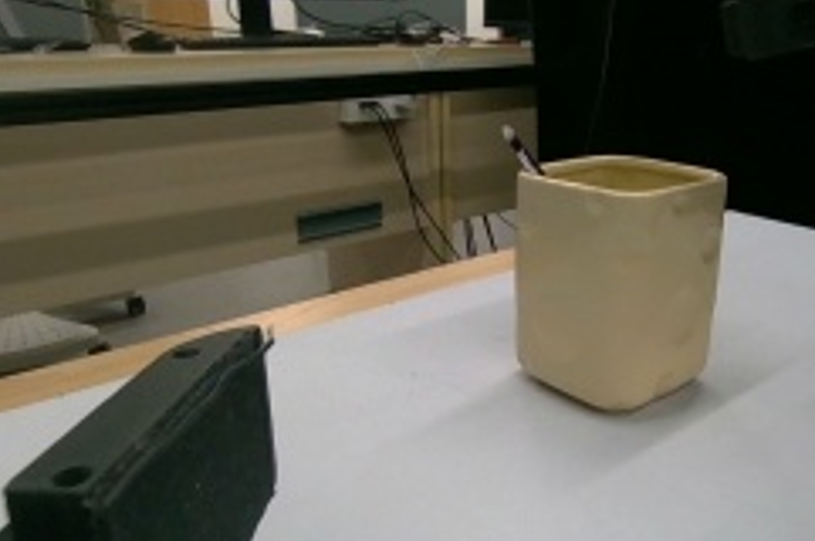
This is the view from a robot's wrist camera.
> Jaw opening for the cup?
around 9.7 centimetres
